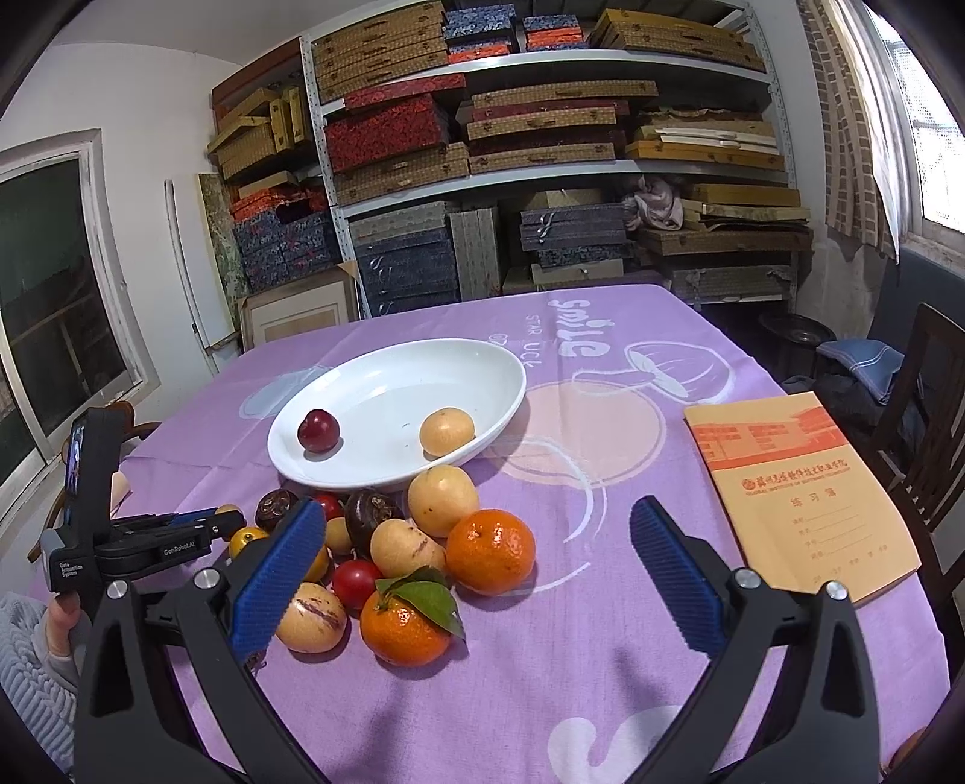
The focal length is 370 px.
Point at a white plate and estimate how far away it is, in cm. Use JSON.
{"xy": [380, 395], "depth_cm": 41.5}
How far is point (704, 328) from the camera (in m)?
0.45
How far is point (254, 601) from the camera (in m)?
0.06
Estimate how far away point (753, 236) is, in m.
0.99
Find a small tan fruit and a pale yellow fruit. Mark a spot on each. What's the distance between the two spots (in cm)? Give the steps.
Small tan fruit: pixel (450, 428), depth ≈ 28.5 cm
Pale yellow fruit: pixel (400, 548), depth ≈ 18.1 cm
Gap across the image ≈ 5.9 cm
Depth gap = 28.5 − 18.1 = 10.4 cm
Total distance = √(gap across the image² + depth gap²) = √(5.9² + 10.4²) = 12.0 cm
